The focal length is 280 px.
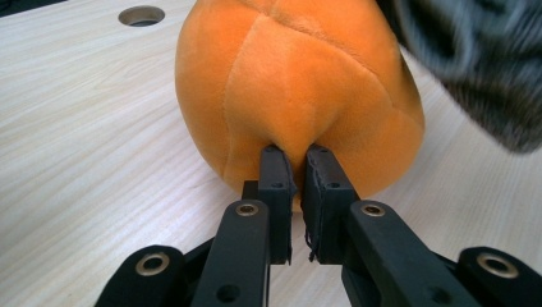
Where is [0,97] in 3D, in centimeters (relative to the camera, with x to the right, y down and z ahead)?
(-21.0, -4.3, 21.5)

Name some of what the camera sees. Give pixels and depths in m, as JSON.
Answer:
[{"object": "orange plush ball", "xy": [294, 83], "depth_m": 0.088}, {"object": "tabletop", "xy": [82, 128], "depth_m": 0.202}]

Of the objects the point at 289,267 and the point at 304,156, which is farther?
the point at 289,267

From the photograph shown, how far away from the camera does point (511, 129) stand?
0.119 meters

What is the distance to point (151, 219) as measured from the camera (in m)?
0.164

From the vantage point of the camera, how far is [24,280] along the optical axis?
13.9cm

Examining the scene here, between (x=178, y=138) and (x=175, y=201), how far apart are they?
52 mm

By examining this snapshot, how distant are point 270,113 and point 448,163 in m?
0.186

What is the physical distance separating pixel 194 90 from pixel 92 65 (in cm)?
21.4

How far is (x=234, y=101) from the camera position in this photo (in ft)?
0.288

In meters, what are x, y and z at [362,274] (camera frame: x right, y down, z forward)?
(0.022, 0.029, 0.067)

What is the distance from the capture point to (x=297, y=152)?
96 mm

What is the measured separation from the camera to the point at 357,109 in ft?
0.331

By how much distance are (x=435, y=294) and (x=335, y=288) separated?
0.374ft

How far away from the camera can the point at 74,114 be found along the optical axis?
210 millimetres

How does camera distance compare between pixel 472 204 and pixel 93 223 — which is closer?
pixel 93 223

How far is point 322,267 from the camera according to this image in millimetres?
155

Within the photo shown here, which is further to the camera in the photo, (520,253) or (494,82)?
(520,253)
